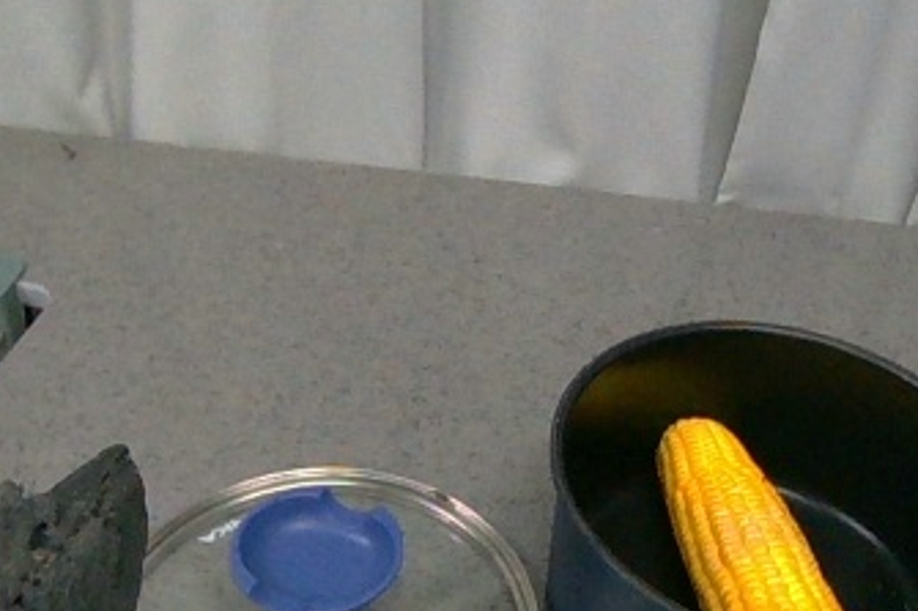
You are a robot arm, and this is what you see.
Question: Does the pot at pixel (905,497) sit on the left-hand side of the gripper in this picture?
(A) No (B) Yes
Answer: (A)

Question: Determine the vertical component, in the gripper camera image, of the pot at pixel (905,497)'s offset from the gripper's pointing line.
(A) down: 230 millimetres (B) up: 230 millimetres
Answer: (A)

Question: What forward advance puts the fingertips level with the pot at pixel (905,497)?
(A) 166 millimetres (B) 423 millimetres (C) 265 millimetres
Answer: (C)

